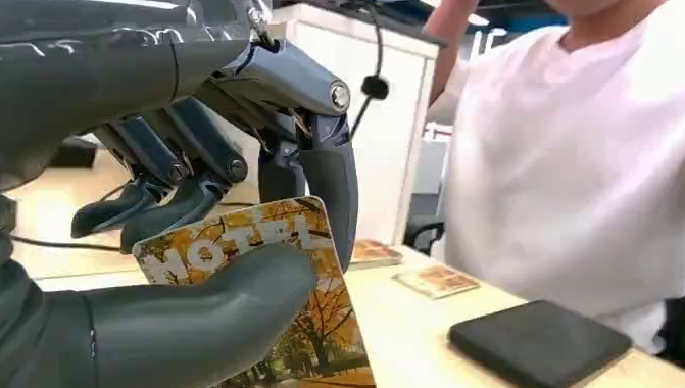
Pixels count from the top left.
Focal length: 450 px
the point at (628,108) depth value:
51.9 cm
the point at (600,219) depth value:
53.8 cm
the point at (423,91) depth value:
55.2 cm
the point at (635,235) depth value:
53.1 cm
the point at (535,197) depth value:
59.6 cm
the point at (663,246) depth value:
53.8 cm
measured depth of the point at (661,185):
50.6 cm
